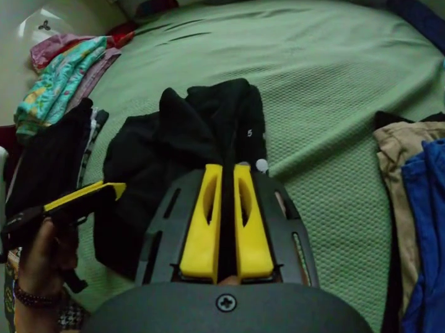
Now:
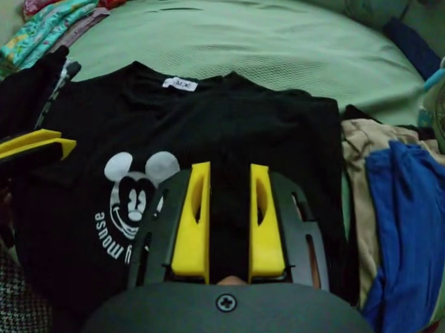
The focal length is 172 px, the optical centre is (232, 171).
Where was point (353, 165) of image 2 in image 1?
[390, 176]
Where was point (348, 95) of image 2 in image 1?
[375, 95]
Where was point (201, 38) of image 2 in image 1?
[219, 65]
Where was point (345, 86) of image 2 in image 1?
[370, 87]
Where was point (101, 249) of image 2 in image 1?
hidden
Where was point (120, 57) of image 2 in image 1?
[145, 99]
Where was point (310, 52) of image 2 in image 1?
[327, 57]
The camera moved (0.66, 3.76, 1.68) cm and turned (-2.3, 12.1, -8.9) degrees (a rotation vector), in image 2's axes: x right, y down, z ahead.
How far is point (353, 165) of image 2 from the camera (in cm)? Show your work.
Match in image 1: (390, 176)
Lens distortion: too large to triangulate
Depth by eye ≈ 20.5 cm
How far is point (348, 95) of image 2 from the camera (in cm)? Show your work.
Match in image 1: (375, 95)
Lens distortion: too large to triangulate
Depth by eye ≈ 29.2 cm
